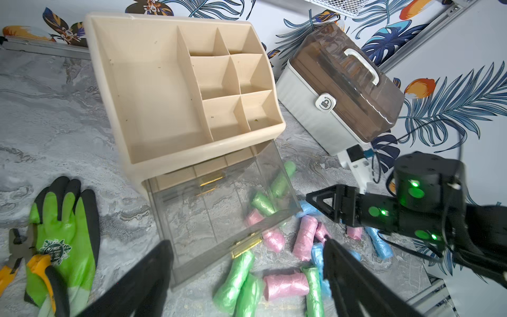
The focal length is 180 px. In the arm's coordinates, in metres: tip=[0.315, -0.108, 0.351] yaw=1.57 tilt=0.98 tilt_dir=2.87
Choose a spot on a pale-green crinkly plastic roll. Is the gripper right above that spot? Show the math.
Pale-green crinkly plastic roll: at (228, 293)
Going straight down, the gripper lands at: (192, 245)
Gap right in the image ≈ 0.076 m
Gap up in the image ≈ -0.078 m
Image right, in the arm's axes = (cos(yaw), sin(yaw)) = (cos(1.57), sin(1.57)) = (0.001, 1.000)
Image up, in the arm's axes = (-sin(yaw), cos(yaw)) = (-1.000, 0.001)
Move = gap right · image right + gap up · image up = 0.076 · (0.001, 1.000) + (-0.078) · (-1.000, 0.001) = (0.078, 0.076) m
New position = tip + move = (0.315, -0.108) + (0.078, 0.076) = (0.393, -0.032) m
Distance to move = √(0.078² + 0.076²) = 0.109 m
Lined up (within 0.02 m)? 0.109 ≥ 0.02, so no
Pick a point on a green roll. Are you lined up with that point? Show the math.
Green roll: at (252, 289)
Going straight down, the gripper lands at: (192, 245)
Gap right in the image ≈ 0.124 m
Gap up in the image ≈ -0.074 m
Image right, in the arm's axes = (cos(yaw), sin(yaw)) = (cos(1.57), sin(1.57)) = (0.001, 1.000)
Image up, in the arm's axes = (-sin(yaw), cos(yaw)) = (-1.000, 0.001)
Move = gap right · image right + gap up · image up = 0.124 · (0.001, 1.000) + (-0.074) · (-1.000, 0.001) = (0.074, 0.124) m
New position = tip + move = (0.315, -0.108) + (0.074, 0.124) = (0.389, 0.016) m
Distance to move = √(0.074² + 0.124²) = 0.144 m
Lined up (within 0.02 m)? 0.144 ≥ 0.02, so no
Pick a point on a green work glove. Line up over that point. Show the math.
Green work glove: at (64, 214)
Going straight down, the gripper lands at: (192, 245)
Gap right in the image ≈ -0.226 m
Gap up in the image ≈ 0.049 m
Image right, in the arm's axes = (cos(yaw), sin(yaw)) = (cos(1.57), sin(1.57)) = (0.001, 1.000)
Image up, in the arm's axes = (-sin(yaw), cos(yaw)) = (-1.000, 0.001)
Move = gap right · image right + gap up · image up = -0.226 · (0.001, 1.000) + 0.049 · (-1.000, 0.001) = (-0.049, -0.226) m
New position = tip + move = (0.315, -0.108) + (-0.049, -0.226) = (0.266, -0.334) m
Distance to move = √((-0.049)² + (-0.226)²) = 0.231 m
Already lined up (within 0.02 m)? 0.231 ≥ 0.02, so no
